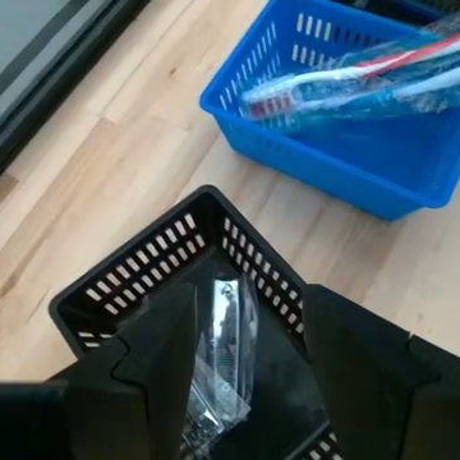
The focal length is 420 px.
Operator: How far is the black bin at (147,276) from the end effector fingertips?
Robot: 15.1 cm.
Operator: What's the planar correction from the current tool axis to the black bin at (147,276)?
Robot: Left: 5.1 cm, down: 5.5 cm.
